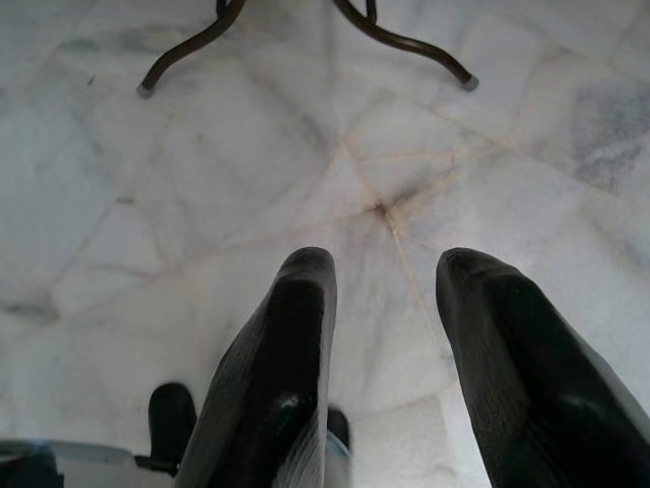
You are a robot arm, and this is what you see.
Pixel (345, 56) or pixel (212, 338): which one is nearer the camera? Answer in a sentence. Pixel (212, 338) is closer.
I want to know how far pixel (284, 196) is from the camera. (Unit: millimetres) Tell me briefly. Looks like 729mm.
Determine the distance from pixel (71, 280) to pixel (536, 142). (Unit: millimetres) Tell me briefly. Approximately 864mm.
Roughly how far is pixel (212, 338) from pixel (415, 125) in the actual scene in millimetres? Tell me briefly. Approximately 519mm.
If I'm looking through this camera, how far away is pixel (536, 142) in millimetres? Answer in a sentence. I'd say 747mm.
What is the Euclidean distance between pixel (284, 196) and pixel (345, 56) in millimetres? Answer in a sentence. It's about 329mm.
please estimate depth for pixel (415, 125)
(Unit: millimetres) Tell me briefly. Depth: 759mm.
What's the camera's distance to pixel (71, 280) in millimetres? Answer in a sentence. The camera is 709mm from pixel (71, 280).
